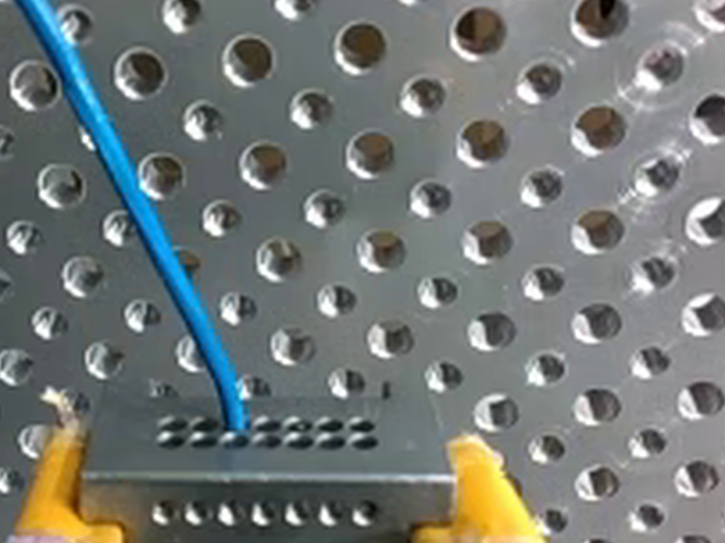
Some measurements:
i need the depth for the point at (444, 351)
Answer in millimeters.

Around 218 millimeters.

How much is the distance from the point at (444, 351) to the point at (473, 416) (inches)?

Around 0.7 inches.

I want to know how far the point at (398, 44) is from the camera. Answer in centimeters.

Around 18.9 centimeters.

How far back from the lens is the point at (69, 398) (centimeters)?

Around 22.4 centimeters.

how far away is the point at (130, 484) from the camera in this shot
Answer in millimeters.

Around 112 millimeters.

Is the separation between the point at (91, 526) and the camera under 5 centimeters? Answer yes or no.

No.

